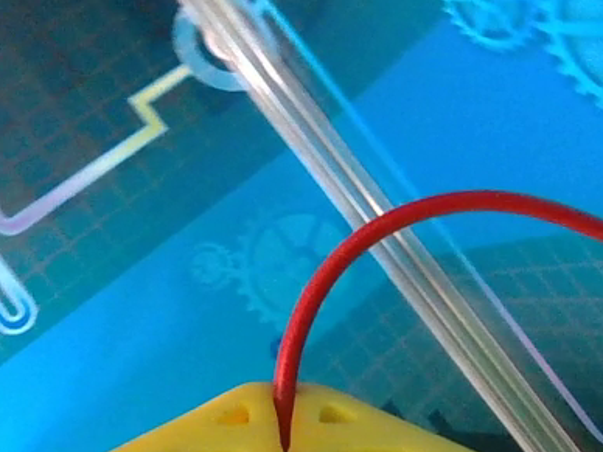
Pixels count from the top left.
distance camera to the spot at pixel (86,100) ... 65.3 cm
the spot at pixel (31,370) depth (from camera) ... 61.3 cm
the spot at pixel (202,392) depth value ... 65.3 cm
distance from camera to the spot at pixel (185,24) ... 69.0 cm
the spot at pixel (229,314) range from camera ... 66.9 cm
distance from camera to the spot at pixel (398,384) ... 70.9 cm
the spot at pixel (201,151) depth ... 68.1 cm
